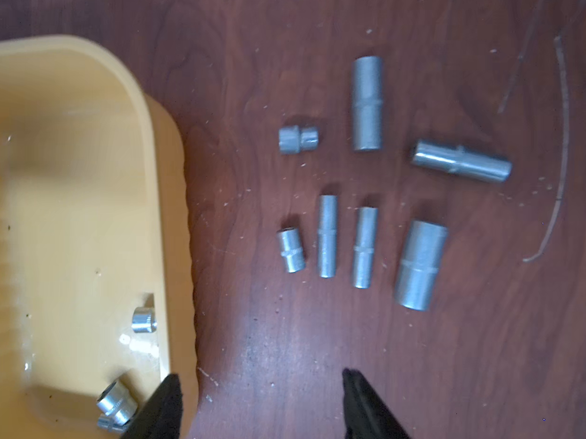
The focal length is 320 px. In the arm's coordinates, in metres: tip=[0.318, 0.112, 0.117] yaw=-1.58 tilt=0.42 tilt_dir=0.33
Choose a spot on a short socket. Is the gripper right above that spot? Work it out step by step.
Short socket: at (427, 236)
Spot straight below the gripper: (295, 286)
Error right in the image ≈ 0.073 m
Error up in the image ≈ 0.035 m
Image right, in the arm's axes = (cos(yaw), sin(yaw)) = (cos(-1.58), sin(-1.58)) = (-0.009, -1.000)
Image up, in the arm's axes = (-sin(yaw), cos(yaw)) = (1.000, -0.009)
Move = error right × image right + error up × image up = 0.073 × (-0.009, -1.000) + 0.035 × (1.000, -0.009) = (0.034, -0.073) m
Goal = tip + move = (0.318, 0.112) + (0.034, -0.073) = (0.352, 0.039) m
Distance to move = √(0.034² + (-0.073)²) = 0.081 m
Lined up (within 0.02 m)? 0.081 ≥ 0.02, so no
